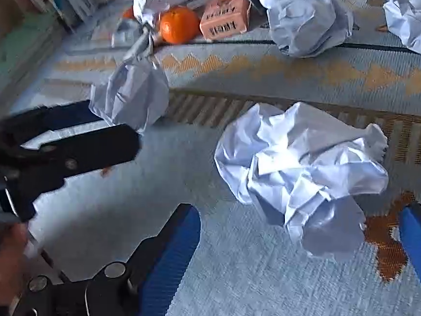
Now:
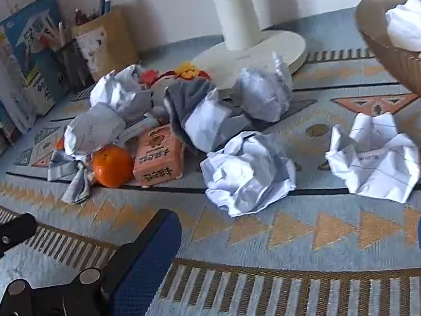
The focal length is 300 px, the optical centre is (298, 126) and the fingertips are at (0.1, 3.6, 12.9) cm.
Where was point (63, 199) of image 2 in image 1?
[126, 58]
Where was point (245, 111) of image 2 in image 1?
out of view
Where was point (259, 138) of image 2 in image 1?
out of view
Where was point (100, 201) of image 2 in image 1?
[162, 55]
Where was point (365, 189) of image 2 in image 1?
[416, 44]
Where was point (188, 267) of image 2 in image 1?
[243, 101]
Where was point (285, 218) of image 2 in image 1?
[339, 64]
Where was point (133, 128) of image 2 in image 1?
[199, 0]
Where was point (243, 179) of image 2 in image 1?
[305, 17]
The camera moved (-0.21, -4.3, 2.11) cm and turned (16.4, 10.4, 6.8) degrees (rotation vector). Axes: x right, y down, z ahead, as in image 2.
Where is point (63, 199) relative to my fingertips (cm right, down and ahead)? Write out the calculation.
Same point in image 1: (126, 58)
Lens distortion: too large to triangulate
Estimated depth ≈ 22.0 cm
Right of the camera ≈ -22.9 cm
Down from the camera ≈ 7.1 cm
Offset = (right, down, depth) − fingertips = (-22.9, 7.1, 22.0) − (0.1, 3.6, 12.9) = (-23.0, 3.5, 9.1) cm
If I closed now, would that point be between the fingertips? no
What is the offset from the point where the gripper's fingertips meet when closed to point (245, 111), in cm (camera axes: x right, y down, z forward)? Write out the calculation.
Same point in image 1: out of view, so can't triangulate
Estimated depth ≈ 25.2 cm
Right of the camera = (x − centre x) × depth ÷ focal length = (245 − 298) × 25.2 ÷ 300 = -4.5 cm
Down from the camera = (y − centre y) × depth ÷ focal length = (111 − 126) × 25.2 ÷ 300 = -1.3 cm
Offset = (right, down, depth) − fingertips = (-4.5, -1.3, 25.2) − (0.1, 3.6, 12.9) = (-4.6, -4.9, 12.3) cm
If I closed now, would that point be between the fingertips? no
